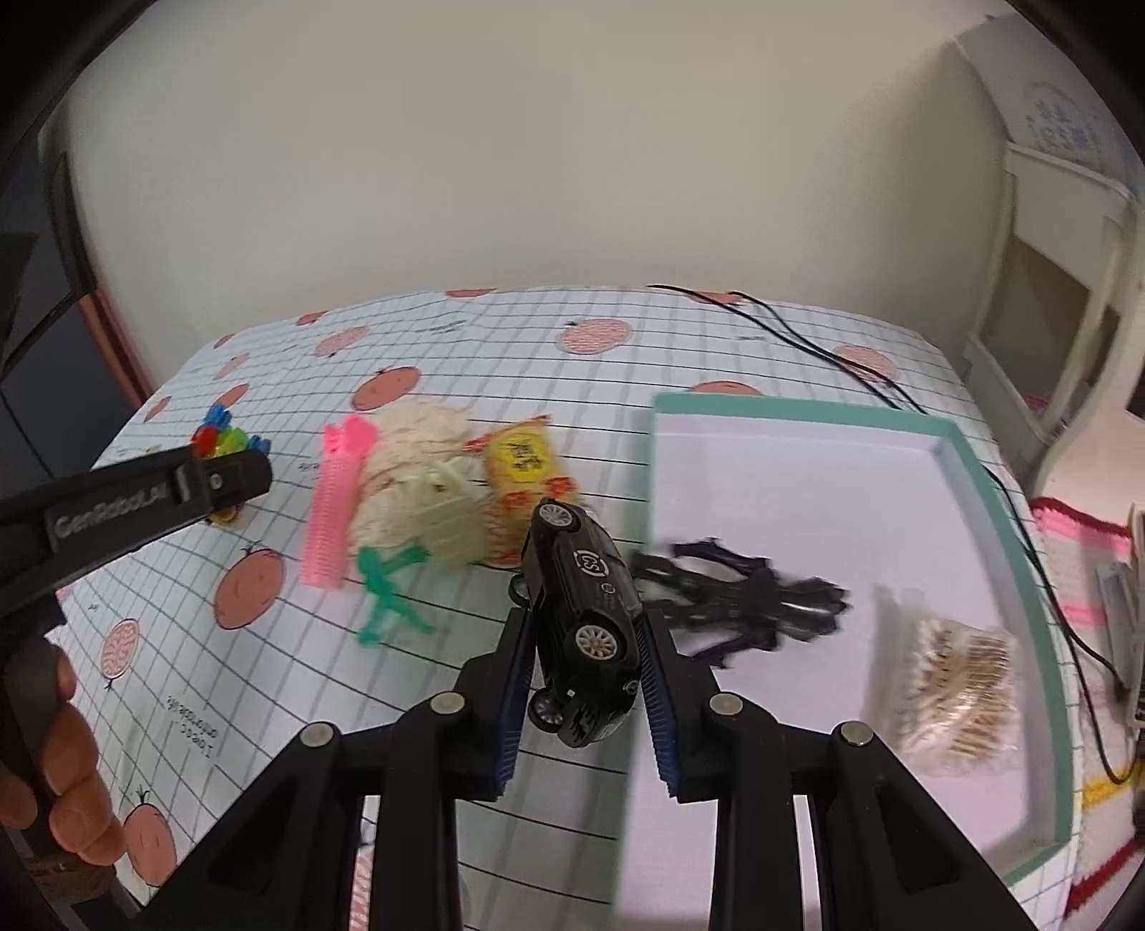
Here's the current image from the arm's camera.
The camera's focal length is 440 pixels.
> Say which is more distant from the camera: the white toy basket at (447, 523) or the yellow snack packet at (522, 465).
The yellow snack packet.
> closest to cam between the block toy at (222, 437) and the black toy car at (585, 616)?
The black toy car.
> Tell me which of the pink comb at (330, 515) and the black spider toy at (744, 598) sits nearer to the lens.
The black spider toy.
